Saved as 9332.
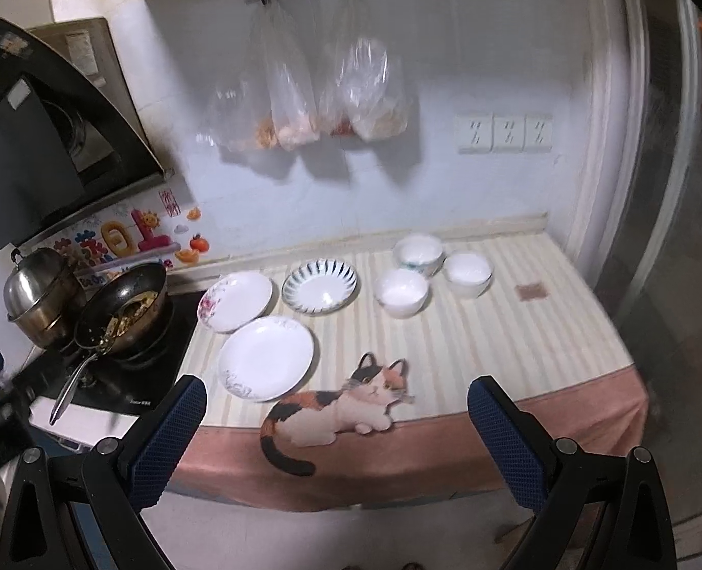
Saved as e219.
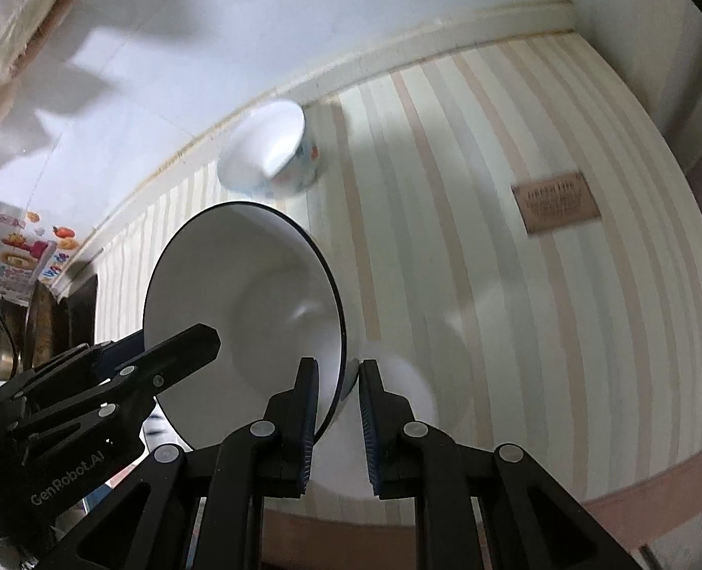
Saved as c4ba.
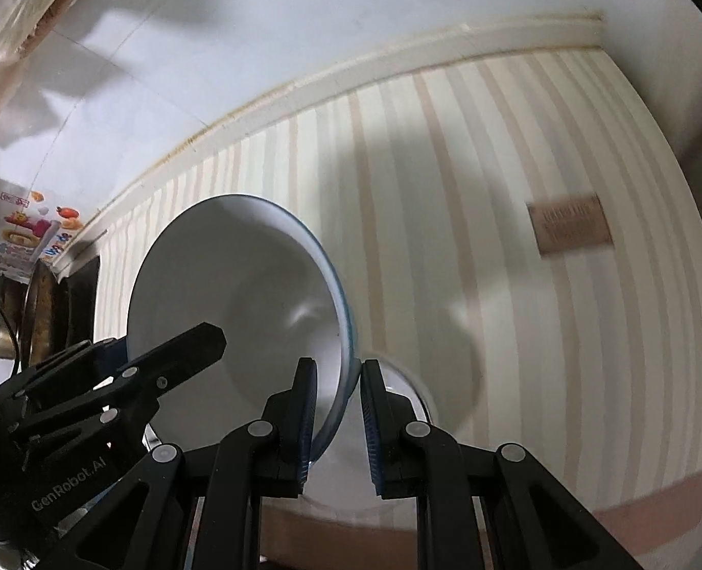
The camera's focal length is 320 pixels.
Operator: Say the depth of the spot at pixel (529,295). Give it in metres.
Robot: approximately 0.22 m
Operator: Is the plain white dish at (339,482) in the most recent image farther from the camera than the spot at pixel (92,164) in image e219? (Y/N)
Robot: N
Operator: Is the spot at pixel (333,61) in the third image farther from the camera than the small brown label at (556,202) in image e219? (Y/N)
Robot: Y
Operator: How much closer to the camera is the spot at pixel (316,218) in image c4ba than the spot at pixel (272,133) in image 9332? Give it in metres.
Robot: 0.25 m
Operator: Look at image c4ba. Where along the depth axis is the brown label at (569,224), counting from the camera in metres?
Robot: approximately 0.21 m
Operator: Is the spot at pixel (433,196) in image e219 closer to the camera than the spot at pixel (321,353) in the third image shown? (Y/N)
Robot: N
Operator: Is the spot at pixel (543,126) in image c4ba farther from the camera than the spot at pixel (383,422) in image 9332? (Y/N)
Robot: N
